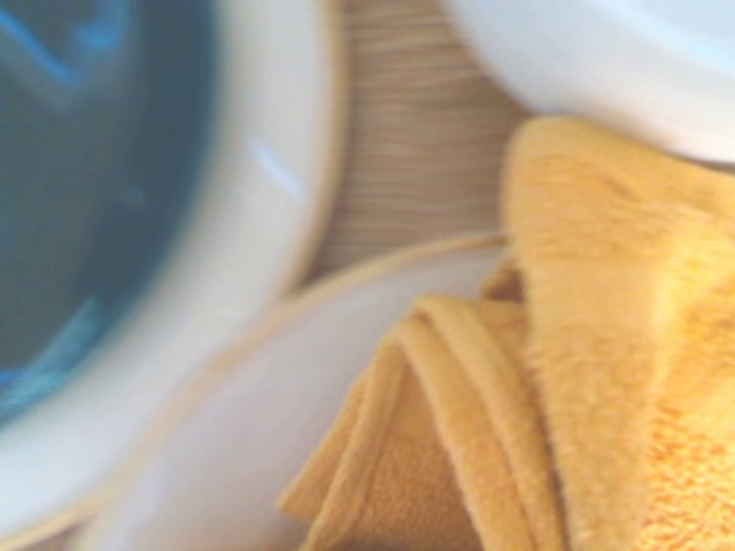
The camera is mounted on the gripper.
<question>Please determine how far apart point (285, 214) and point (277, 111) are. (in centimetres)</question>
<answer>Approximately 2.8 cm</answer>
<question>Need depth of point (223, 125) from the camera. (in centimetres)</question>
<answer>Approximately 19.2 cm</answer>
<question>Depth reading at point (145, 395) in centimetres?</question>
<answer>Approximately 19.0 cm</answer>
